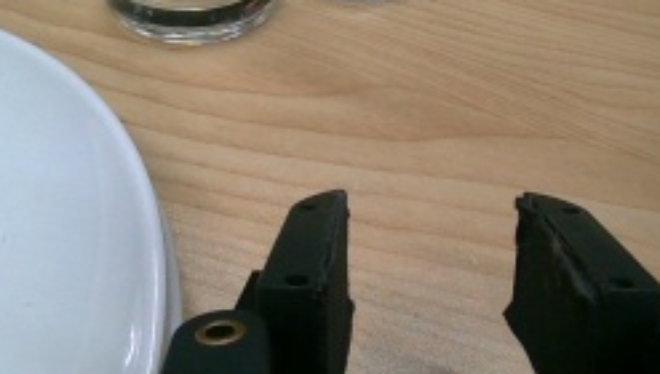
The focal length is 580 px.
In camera coordinates, the point at x=466, y=260 has a depth of 14 cm.
Between the point at x=193, y=100 and the point at x=364, y=351, the one that lies farther from the camera is the point at x=193, y=100.
The distance from the camera to the point at x=431, y=265 is 14 cm.
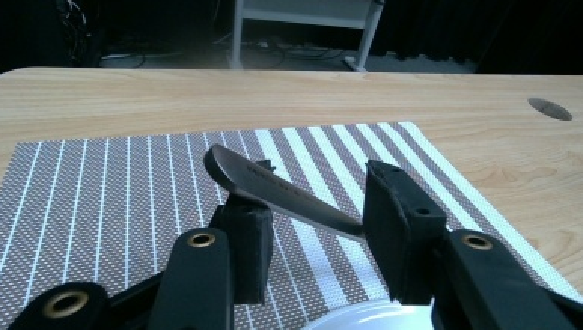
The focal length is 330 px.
In camera coordinates, the point at x=308, y=15 has a depth of 168 cm.
Between the point at x=186, y=115 and the point at x=97, y=205, the one that lies farther from the camera is the point at x=186, y=115.
The distance from the camera to the point at x=247, y=309 is 15 cm.
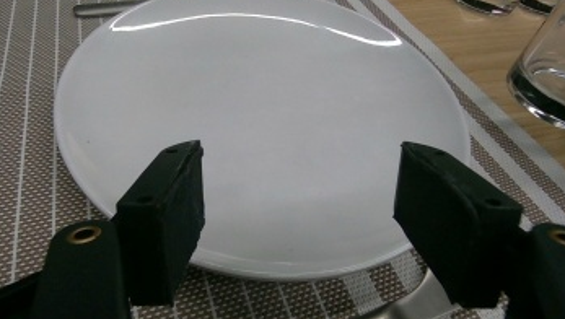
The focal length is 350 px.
In camera coordinates, the point at x=539, y=270 has a depth of 6 cm.
Between the point at x=305, y=176 and the point at x=175, y=33, the one that lies farther from the camera is the point at x=175, y=33.
The distance from the camera to the point at x=179, y=43 is 21 cm.
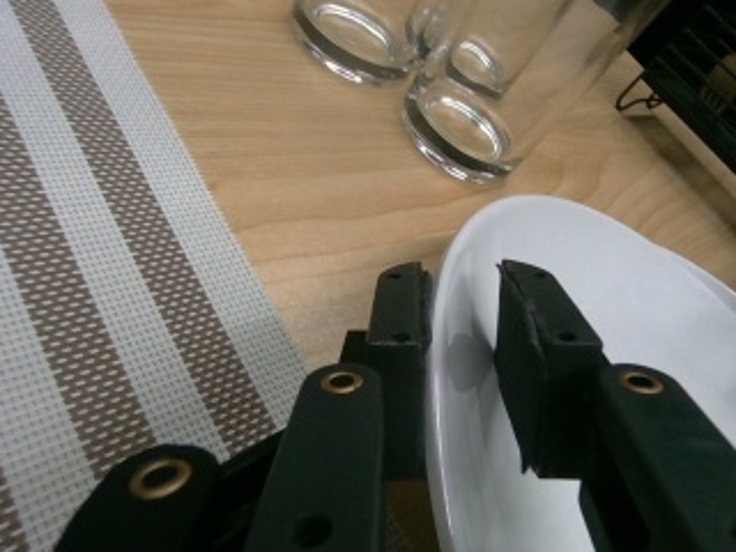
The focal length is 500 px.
In camera coordinates, the point at x=88, y=339 has a depth of 11 cm.
Between the point at x=649, y=330 and the point at x=274, y=265, the one that lies farther from the camera is the point at x=649, y=330.
The distance from the camera to the point at x=468, y=493 is 8 cm.
